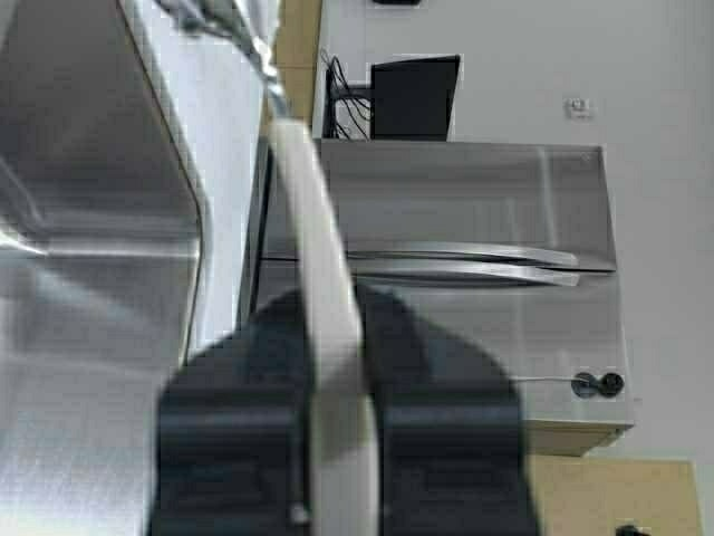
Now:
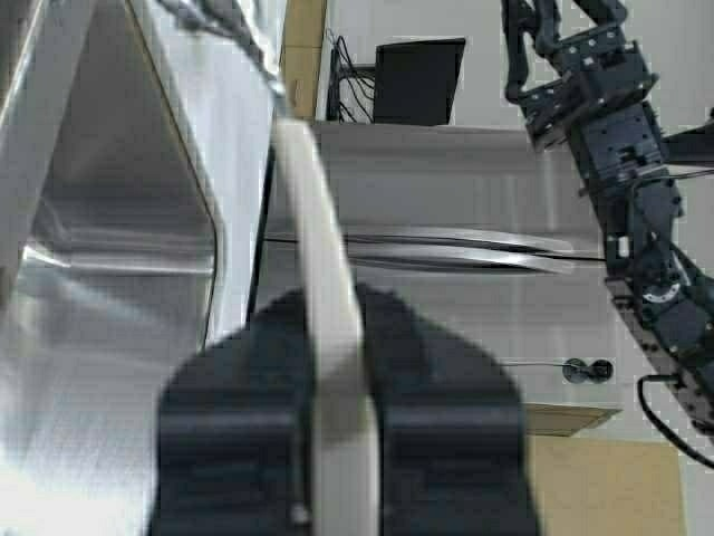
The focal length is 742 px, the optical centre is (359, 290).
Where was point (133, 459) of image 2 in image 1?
[112, 468]
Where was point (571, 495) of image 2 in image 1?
[583, 516]
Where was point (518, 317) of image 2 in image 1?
[522, 332]
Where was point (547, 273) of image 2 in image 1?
[549, 286]
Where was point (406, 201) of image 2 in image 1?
[405, 217]
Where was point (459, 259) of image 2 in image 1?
[459, 273]
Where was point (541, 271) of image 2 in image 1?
[543, 285]
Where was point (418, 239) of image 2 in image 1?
[419, 255]
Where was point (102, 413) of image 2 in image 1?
[78, 420]
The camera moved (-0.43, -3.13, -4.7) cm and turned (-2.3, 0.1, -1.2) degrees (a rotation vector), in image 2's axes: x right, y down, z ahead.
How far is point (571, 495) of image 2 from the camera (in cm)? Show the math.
In image 1: (583, 516)
Lens distortion: small
Corrected for the turn = (583, 516) rotated by (2.3, -0.1, 1.2) degrees = (575, 488)
Shift in y = 488 - 495 = -7 px, too small to triangulate
Estimated depth ≈ 226.2 cm
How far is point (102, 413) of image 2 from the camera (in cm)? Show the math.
In image 1: (78, 420)
Lens distortion: small
Corrected for the turn = (78, 420) rotated by (2.3, -0.1, 1.2) degrees = (76, 384)
Shift in y = 384 - 413 = -29 px
Pixels from centre = 384 - 290 = 94 px
Depth = (focal length × move down - pixels from centre × move ahead) / shift = (742 × (-3.13) - 94 × (-4.7)) / (-29) = (-2322.46 - (-441.8)) / (-29) = -1880.66 / (-29) = 64.9 cm
